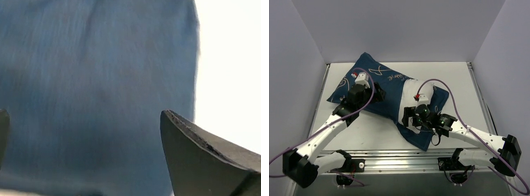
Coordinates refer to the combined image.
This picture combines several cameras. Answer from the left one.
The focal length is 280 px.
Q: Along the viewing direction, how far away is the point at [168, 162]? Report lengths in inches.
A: 5.5
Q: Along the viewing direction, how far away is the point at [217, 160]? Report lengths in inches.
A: 3.4
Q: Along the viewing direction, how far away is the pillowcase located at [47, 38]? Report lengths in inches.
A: 7.6
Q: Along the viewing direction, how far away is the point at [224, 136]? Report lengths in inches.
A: 20.2
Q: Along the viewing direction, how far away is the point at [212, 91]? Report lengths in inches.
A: 20.5
